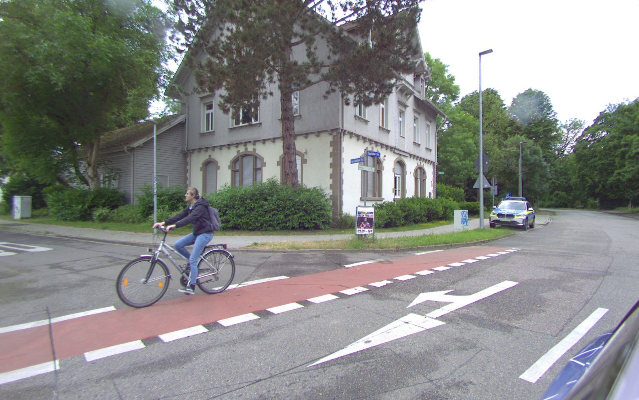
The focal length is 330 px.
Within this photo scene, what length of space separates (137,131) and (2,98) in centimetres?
878

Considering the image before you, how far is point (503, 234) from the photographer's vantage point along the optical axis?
48.5ft

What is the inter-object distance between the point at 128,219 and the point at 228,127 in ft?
25.3

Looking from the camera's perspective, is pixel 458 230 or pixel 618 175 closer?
pixel 458 230

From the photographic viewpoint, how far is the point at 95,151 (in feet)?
65.5

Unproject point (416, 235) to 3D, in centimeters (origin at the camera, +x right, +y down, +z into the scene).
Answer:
(397, 147, 1290)

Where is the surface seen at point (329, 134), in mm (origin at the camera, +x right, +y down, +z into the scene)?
(723, -2978, 16590)

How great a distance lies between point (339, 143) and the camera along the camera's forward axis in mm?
16311

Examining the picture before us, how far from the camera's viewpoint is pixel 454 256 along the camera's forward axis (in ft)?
29.0

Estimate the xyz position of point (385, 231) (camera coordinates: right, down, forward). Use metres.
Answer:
(3.21, 1.53, 15.01)

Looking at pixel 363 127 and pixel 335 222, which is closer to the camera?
pixel 335 222

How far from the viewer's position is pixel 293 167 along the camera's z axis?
580 inches

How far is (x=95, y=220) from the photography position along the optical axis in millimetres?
18375

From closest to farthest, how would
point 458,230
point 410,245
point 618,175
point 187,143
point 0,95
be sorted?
point 410,245 → point 458,230 → point 0,95 → point 187,143 → point 618,175

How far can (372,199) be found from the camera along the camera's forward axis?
63.3 feet

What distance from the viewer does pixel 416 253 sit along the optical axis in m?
9.43

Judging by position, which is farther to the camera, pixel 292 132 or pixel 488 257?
pixel 292 132

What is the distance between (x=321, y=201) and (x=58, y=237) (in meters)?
10.8

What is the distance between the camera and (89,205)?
19.2 metres

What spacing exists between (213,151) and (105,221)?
24.5 ft

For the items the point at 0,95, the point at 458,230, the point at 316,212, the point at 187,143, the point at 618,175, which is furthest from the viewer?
the point at 618,175

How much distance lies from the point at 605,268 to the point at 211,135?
20.4 m

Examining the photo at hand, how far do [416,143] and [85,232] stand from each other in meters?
21.4
